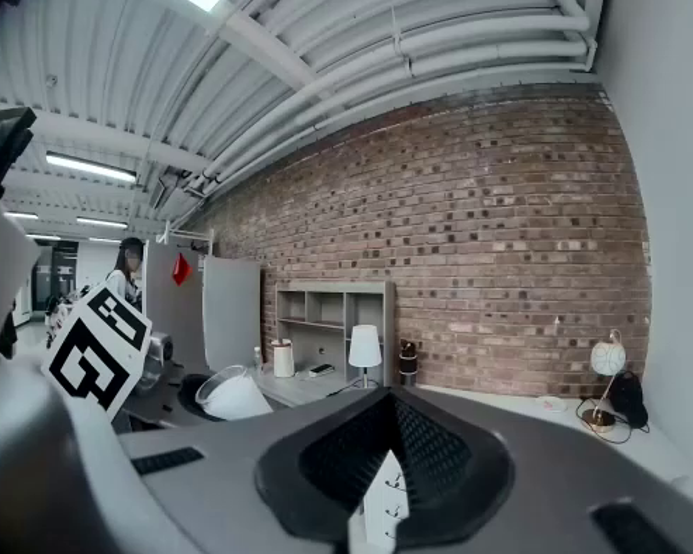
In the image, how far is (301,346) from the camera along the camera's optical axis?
1.569 m

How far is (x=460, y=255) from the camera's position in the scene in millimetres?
965

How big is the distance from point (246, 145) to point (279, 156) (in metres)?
0.319

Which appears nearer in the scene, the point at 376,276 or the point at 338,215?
the point at 376,276

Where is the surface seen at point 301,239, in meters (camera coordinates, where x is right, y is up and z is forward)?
(-0.355, 0.290, 1.674)

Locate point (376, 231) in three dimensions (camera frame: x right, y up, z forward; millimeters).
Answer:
(175, 280, 1271)

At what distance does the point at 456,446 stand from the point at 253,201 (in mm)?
2522

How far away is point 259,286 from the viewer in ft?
6.124

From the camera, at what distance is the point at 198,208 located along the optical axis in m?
3.238

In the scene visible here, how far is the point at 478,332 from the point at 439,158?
984 mm

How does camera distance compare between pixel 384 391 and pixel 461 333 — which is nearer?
pixel 384 391

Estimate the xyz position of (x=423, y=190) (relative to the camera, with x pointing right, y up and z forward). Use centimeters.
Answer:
(42.0, 49.4, 109.5)

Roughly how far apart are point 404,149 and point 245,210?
184.4 cm

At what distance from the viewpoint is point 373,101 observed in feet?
3.826

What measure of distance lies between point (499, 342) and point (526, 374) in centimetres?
21.6

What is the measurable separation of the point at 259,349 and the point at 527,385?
4.998 feet

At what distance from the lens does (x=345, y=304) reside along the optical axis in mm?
1197

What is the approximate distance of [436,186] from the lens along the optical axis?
1052 millimetres

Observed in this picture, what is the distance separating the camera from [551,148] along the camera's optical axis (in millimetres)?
672

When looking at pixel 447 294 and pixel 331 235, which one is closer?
pixel 447 294

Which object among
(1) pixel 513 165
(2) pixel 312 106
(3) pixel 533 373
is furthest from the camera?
(2) pixel 312 106

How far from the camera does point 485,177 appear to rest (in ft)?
2.923

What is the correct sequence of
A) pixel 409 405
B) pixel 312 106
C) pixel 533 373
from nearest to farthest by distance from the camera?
pixel 409 405 → pixel 533 373 → pixel 312 106
